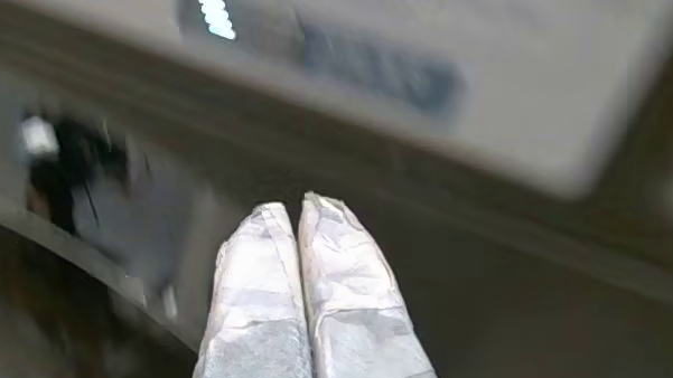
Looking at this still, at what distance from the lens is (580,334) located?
19.0 cm

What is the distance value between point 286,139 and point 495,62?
0.166ft

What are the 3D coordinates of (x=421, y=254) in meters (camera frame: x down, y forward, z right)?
(0.017, 0.187, 0.021)

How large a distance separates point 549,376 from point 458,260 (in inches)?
1.71

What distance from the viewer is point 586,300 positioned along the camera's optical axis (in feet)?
0.605

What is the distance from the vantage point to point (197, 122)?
18.2cm

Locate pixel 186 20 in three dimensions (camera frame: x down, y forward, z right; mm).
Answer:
(-39, 170, -35)

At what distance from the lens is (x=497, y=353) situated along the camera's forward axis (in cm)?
19.8

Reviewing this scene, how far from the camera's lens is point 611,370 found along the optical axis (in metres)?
0.194

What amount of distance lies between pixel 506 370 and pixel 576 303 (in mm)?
28

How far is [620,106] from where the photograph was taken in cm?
18.1

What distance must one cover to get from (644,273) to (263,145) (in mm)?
94

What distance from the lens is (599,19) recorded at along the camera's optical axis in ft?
0.569

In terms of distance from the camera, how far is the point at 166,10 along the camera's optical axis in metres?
0.169

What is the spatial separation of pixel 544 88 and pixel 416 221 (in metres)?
0.042

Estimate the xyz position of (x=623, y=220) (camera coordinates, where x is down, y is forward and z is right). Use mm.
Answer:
(8, 172, 63)

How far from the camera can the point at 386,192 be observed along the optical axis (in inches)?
7.11
